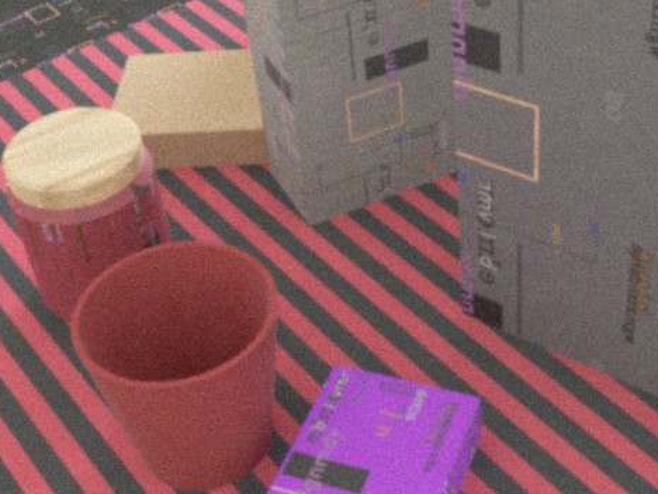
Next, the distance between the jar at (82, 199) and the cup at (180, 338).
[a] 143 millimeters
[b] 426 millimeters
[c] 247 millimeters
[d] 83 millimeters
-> [d]
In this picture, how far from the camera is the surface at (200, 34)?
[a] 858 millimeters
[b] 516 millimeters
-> [a]
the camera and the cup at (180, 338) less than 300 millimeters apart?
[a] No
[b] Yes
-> [a]
